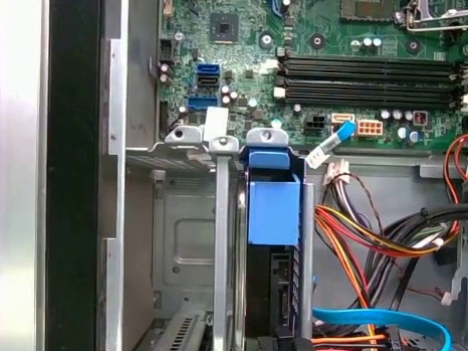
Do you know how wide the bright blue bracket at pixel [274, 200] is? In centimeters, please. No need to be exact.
Somewhere near 2 cm.
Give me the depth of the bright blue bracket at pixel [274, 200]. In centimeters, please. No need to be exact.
Depth: 17 cm.
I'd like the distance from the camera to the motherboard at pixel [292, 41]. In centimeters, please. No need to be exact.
The camera is 30 cm from the motherboard at pixel [292, 41].
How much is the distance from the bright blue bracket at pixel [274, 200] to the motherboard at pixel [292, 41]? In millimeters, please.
About 185 mm, straight-line.
